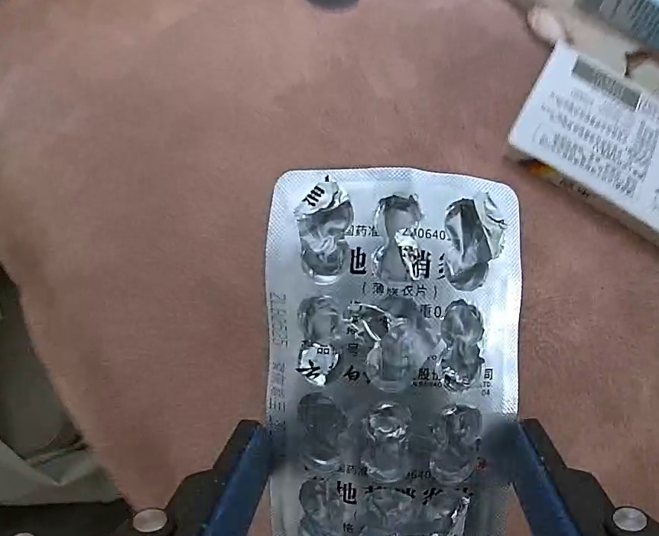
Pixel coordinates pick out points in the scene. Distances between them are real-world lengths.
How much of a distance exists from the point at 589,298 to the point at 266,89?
0.583ft

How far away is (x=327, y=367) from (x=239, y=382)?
0.267 ft

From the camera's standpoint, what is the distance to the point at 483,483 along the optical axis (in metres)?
0.107

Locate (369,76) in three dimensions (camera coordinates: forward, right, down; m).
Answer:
(0.213, 0.017, -0.093)

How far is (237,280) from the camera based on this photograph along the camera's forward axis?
0.197 meters

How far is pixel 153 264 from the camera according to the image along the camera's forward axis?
0.672ft

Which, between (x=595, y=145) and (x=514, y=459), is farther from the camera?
(x=595, y=145)

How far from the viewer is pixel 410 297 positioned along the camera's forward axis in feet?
0.381

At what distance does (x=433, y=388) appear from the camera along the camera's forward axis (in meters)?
0.112

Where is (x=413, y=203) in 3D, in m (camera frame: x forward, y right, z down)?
(0.119, 0.021, -0.017)

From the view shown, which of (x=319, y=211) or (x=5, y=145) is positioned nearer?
(x=319, y=211)

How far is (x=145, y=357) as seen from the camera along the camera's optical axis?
0.195 meters

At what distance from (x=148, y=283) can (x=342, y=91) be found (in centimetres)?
12.5

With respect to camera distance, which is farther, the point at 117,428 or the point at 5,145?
the point at 5,145

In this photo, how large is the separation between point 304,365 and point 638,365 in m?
0.145

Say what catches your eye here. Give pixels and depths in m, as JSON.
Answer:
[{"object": "round table", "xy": [154, 153], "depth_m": 0.219}]

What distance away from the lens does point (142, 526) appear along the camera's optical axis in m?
0.070

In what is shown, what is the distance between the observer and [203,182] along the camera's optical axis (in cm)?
21.1
